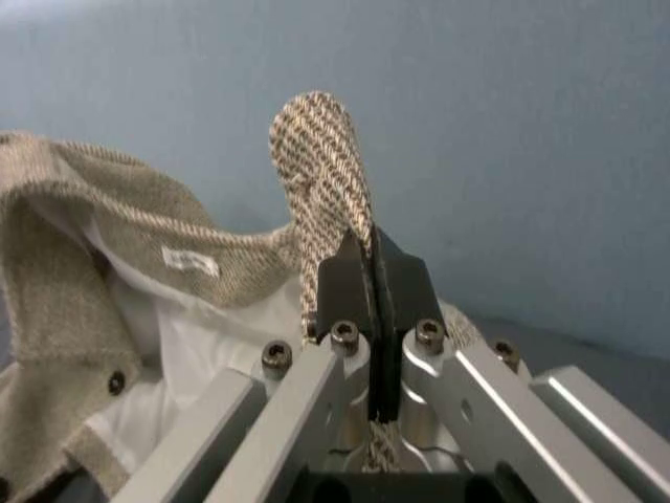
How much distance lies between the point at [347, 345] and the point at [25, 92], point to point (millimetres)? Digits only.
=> 1001
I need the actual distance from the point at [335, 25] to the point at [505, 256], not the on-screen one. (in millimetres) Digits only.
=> 288
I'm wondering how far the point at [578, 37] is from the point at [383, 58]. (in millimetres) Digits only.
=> 184
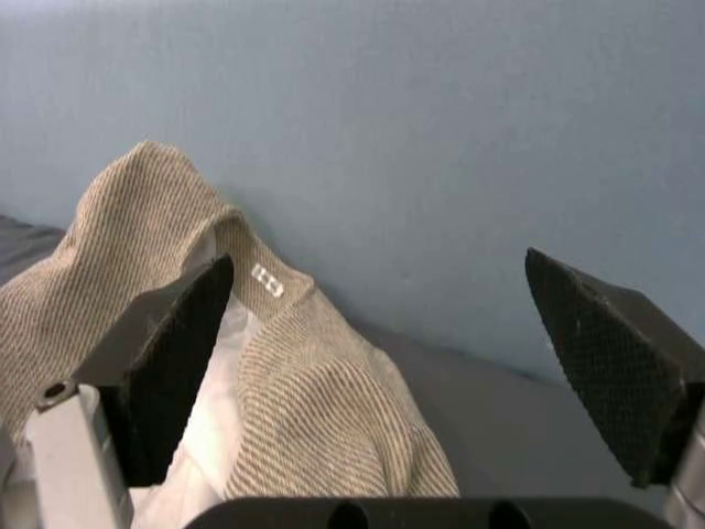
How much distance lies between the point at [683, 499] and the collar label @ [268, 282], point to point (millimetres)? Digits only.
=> 470
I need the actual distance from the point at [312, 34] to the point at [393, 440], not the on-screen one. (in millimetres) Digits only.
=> 350
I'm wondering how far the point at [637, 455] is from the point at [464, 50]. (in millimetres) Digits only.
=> 351
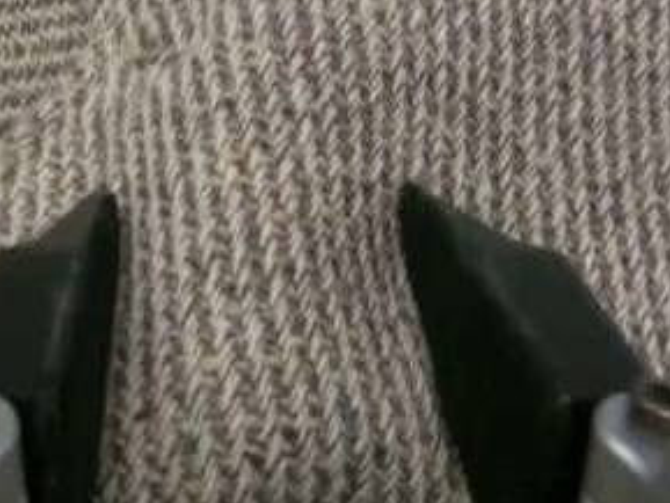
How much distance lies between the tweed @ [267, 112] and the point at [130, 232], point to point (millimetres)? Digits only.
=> 30
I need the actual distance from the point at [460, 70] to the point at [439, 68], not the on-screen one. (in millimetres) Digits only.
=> 4
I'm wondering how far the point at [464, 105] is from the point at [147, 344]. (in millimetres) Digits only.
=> 71
